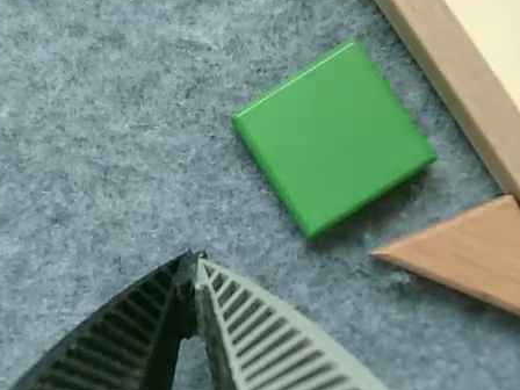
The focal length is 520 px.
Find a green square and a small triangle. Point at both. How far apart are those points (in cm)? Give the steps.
Green square: at (332, 135), depth: about 12.2 cm
Small triangle: at (484, 260), depth: about 11.7 cm
Difference across the image: about 4.3 cm
Depth difference = 12.2 - 11.7 = 0.5 cm
Straight-line distance = sqrt(difference across the image^2 + depth difference^2) = sqrt(4.3^2 + 0.5^2) = 4.3 cm
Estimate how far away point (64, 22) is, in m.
0.139
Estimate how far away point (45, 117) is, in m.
0.139
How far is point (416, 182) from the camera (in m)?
0.129
